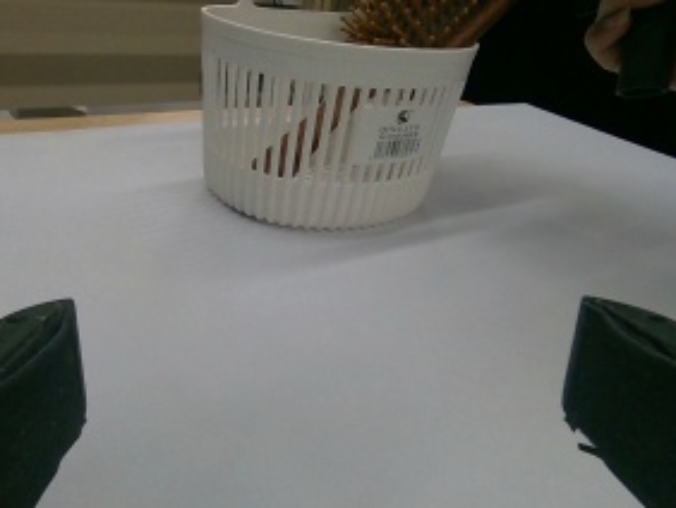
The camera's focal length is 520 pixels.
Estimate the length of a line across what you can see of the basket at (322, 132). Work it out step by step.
Physical size ≈ 14.1 cm
Edge pixels: (202, 105), (447, 135)
Apparent size = √((447 − 202)² + (135 − 105)²) = 247 px
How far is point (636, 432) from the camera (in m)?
0.075
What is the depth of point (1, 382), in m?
0.064
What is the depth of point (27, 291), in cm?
22.9
